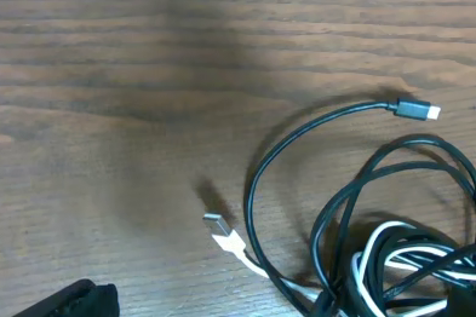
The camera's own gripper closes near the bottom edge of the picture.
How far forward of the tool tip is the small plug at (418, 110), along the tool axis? 6.3 inches
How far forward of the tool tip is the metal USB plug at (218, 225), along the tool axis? 3.7 inches
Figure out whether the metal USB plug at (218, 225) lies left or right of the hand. Left
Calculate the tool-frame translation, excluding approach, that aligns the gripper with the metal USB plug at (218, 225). Left: 1.3 inches, down: 1.7 inches
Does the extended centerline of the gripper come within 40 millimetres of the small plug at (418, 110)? No
